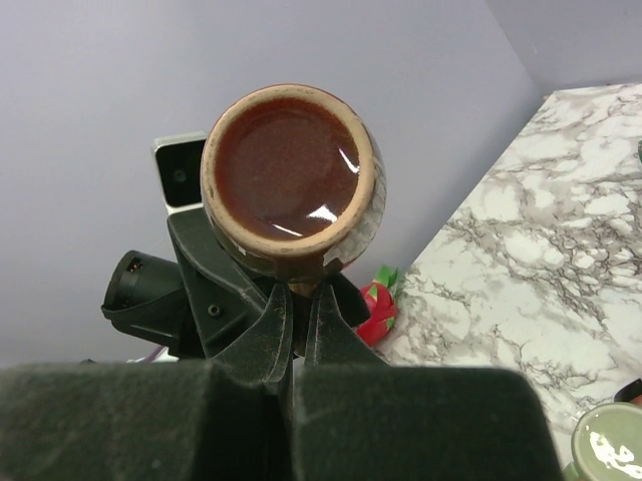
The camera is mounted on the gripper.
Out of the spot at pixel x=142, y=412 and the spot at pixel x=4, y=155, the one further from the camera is the spot at pixel x=4, y=155.
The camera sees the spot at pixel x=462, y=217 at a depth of 76.7 centimeters.
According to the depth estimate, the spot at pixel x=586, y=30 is 65.9 centimeters from the camera.
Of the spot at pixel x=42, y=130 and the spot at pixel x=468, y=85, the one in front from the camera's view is the spot at pixel x=42, y=130.
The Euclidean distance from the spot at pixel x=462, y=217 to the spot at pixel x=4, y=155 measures 75.7 centimeters.
